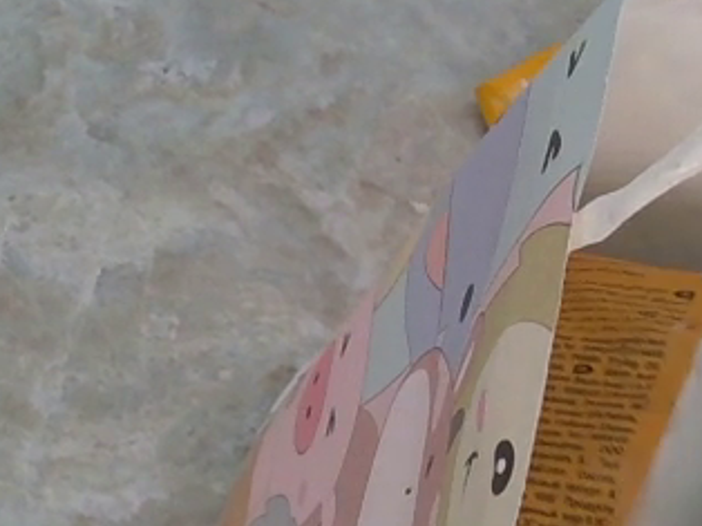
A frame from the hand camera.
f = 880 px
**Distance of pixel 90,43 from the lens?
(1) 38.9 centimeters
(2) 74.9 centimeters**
1

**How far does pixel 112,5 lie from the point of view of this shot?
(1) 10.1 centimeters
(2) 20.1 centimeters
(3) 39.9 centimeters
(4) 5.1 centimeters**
3

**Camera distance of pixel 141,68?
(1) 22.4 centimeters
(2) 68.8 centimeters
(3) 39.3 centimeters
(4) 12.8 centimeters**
3

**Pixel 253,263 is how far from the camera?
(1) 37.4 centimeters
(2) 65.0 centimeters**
1

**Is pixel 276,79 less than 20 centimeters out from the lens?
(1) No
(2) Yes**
1

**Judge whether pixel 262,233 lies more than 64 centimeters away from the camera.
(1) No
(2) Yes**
1

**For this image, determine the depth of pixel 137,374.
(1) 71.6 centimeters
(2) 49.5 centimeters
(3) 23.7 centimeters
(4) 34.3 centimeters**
4

